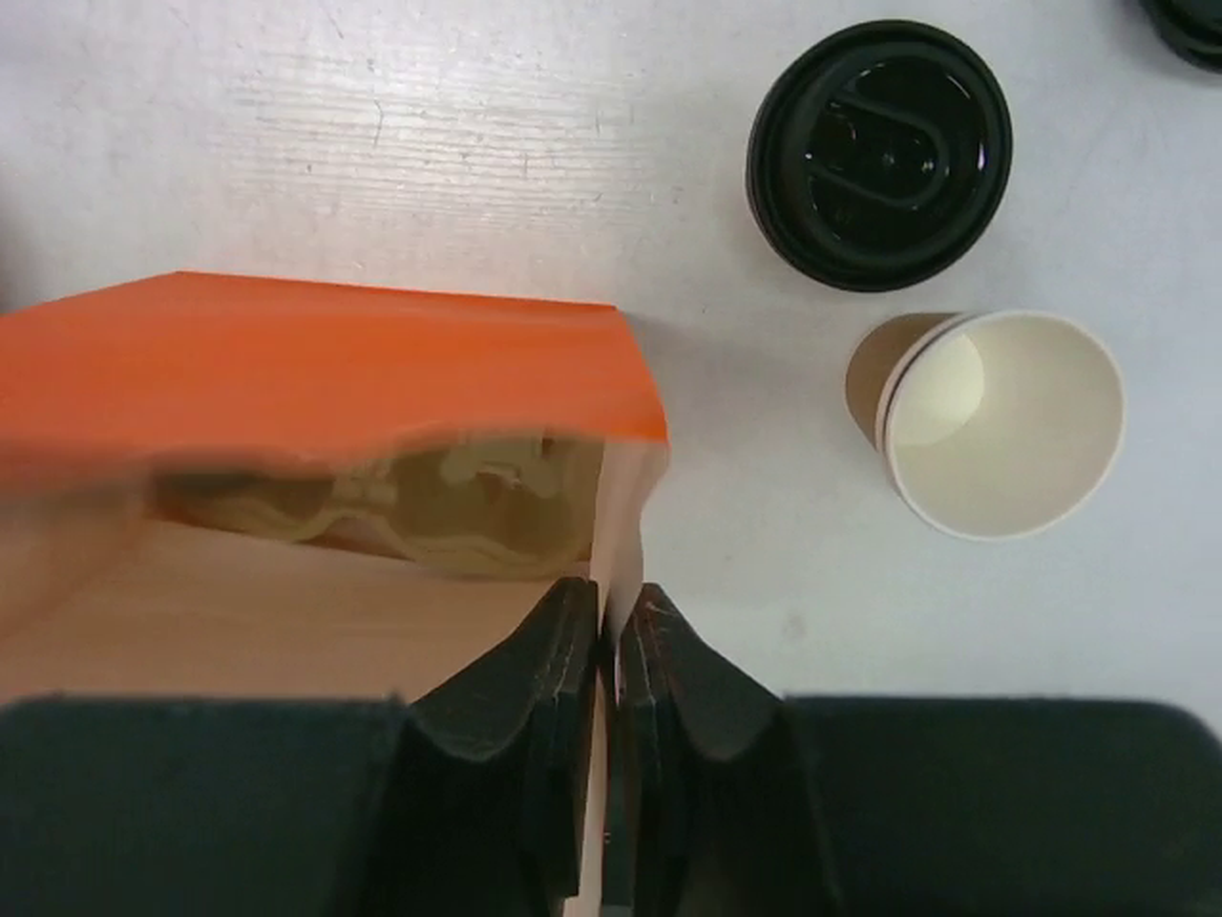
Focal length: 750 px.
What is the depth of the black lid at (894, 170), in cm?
25.6
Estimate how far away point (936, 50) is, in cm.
24.0
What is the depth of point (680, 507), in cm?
39.2
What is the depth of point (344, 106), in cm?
33.5
